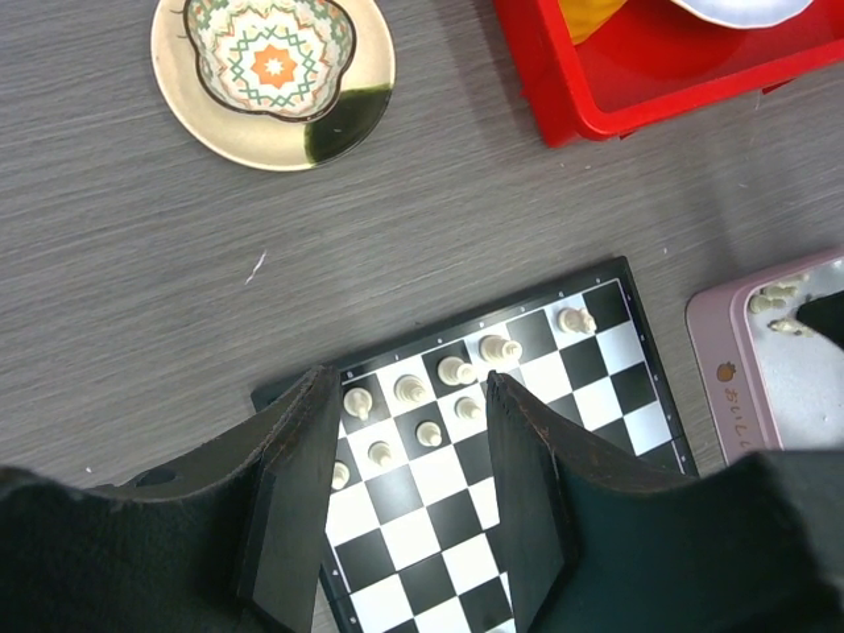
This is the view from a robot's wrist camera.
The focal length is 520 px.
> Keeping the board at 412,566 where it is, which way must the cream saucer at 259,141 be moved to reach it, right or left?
right
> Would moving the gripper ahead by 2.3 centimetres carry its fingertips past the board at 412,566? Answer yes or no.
yes
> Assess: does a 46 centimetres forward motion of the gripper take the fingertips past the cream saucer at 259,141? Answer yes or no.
yes
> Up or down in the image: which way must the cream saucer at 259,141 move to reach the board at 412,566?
down
